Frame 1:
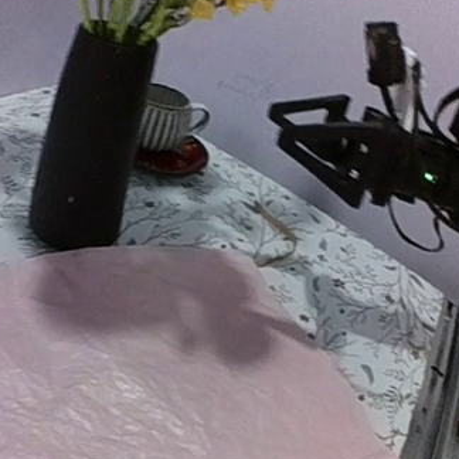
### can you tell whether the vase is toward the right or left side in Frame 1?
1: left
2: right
1

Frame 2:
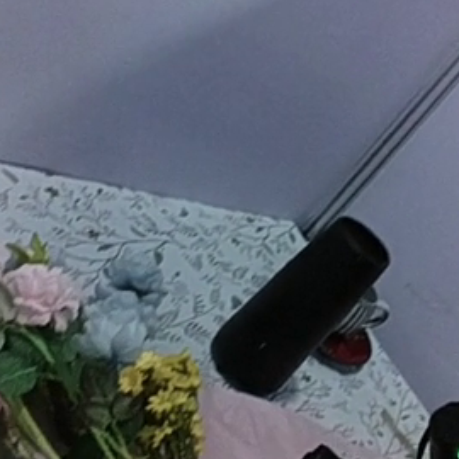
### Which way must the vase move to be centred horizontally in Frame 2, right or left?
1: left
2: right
1

